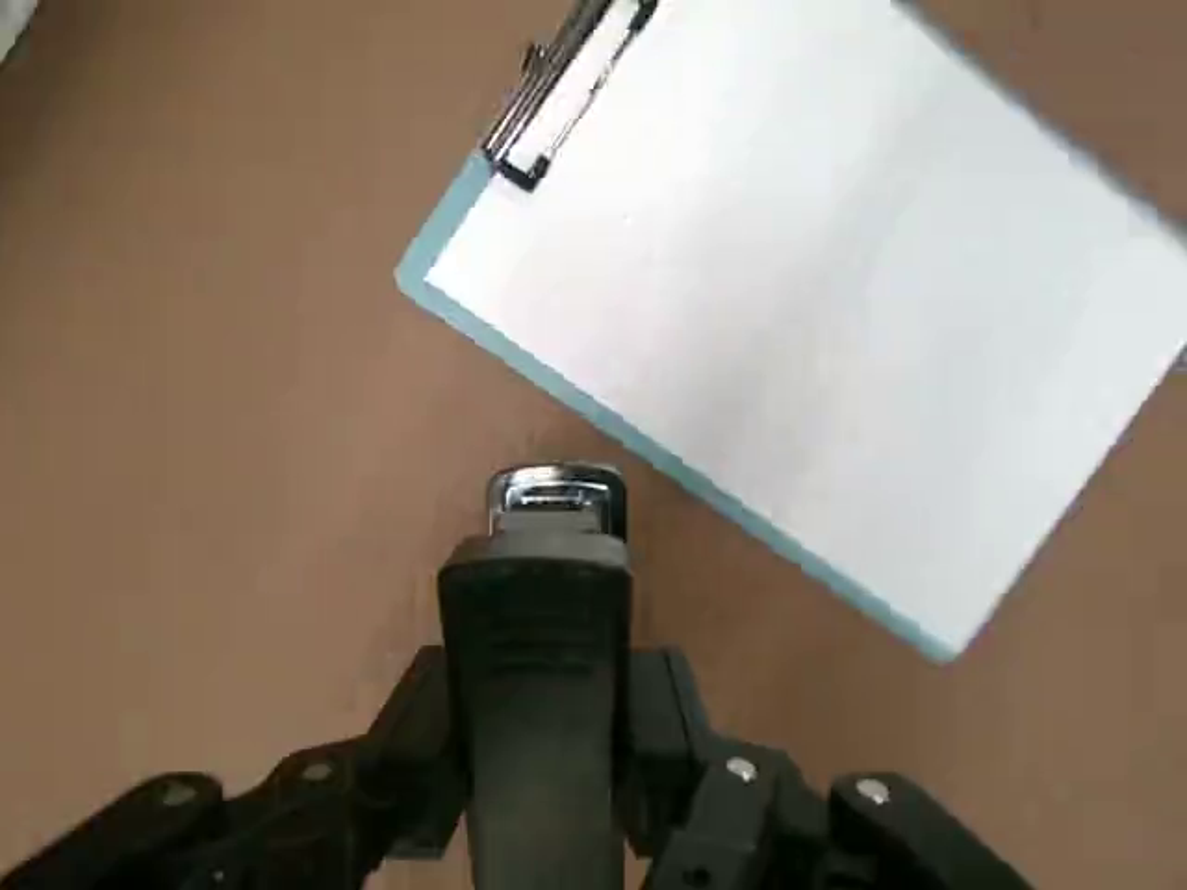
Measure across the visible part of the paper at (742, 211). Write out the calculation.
Actual size: about 30.4 cm
Endpoints: (542, 73), (1103, 459)
Size in the image = sqrt((1103 - 542)^2 + (459 - 73)^2) = 681 px
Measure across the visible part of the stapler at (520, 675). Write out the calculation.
Actual size: about 2.9 cm
Endpoints: (447, 675), (625, 675)
Size in the image = 625 - 447 = 178 px
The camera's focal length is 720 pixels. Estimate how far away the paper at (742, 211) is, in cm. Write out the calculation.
Distance = focal length * actual size / size in the image = 720 * 30.4 / 681 = 32.1 cm
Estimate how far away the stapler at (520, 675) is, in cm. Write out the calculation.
Distance = focal length * actual size / size in the image = 720 * 2.9 / 178 = 11.7 cm
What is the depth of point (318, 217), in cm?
29.6
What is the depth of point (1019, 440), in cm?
32.6
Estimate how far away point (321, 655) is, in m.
0.315
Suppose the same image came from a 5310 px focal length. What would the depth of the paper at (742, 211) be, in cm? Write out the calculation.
Distance = focal length * actual size / size in the image = 5310 * 30.4 / 681 = 237.0 cm
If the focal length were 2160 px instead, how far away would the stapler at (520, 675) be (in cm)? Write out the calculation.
Distance = focal length * actual size / size in the image = 2160 * 2.9 / 178 = 35.2 cm
